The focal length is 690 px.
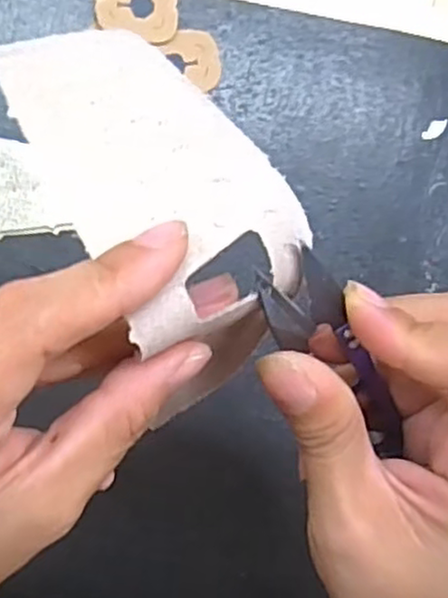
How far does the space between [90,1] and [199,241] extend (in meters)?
0.212

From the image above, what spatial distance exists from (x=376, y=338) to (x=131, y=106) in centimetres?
8.5

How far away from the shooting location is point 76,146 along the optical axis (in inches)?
6.67

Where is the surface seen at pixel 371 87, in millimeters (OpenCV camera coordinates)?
(71, -103, 357)

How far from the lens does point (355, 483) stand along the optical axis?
192 millimetres

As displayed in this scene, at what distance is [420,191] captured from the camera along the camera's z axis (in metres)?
0.363

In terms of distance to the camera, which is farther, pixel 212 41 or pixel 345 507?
pixel 212 41

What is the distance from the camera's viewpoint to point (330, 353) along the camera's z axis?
0.670ft

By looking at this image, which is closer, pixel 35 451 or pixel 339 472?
pixel 35 451

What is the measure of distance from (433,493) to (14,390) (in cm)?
11.4

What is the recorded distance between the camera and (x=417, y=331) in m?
0.179

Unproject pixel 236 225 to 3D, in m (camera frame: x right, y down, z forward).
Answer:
(0.003, -0.017, 0.167)

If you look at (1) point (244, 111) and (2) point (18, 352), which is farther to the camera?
(1) point (244, 111)

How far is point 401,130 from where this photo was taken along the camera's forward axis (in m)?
0.360

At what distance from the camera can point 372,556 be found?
0.190m

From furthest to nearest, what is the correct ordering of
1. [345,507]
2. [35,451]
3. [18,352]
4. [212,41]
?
[212,41]
[345,507]
[35,451]
[18,352]

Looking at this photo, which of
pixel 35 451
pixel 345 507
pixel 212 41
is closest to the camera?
pixel 35 451

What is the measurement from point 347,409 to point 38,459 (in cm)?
8.2

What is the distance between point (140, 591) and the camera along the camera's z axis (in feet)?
1.094

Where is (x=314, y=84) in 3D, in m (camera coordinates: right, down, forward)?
(0.043, -0.104, 0.350)

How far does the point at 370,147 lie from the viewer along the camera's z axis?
35.7 cm

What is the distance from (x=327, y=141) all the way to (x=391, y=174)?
0.120ft

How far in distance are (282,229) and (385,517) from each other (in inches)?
3.34
